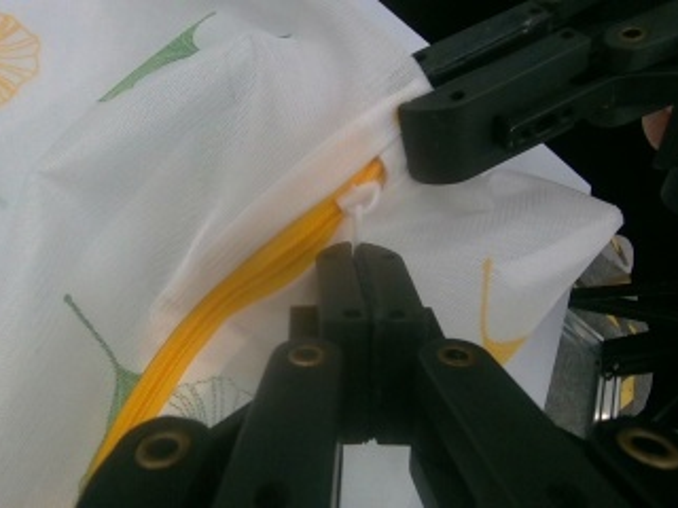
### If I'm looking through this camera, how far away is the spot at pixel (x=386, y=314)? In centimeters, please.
Around 8.0 centimeters

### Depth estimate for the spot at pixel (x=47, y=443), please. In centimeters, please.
Around 9.5 centimeters

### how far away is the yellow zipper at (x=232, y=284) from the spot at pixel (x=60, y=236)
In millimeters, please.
Around 51 millimeters

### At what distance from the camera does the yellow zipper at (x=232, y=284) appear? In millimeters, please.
Around 118 millimeters

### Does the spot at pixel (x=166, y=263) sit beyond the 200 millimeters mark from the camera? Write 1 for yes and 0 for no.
0

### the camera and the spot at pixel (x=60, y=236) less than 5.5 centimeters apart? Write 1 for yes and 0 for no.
0

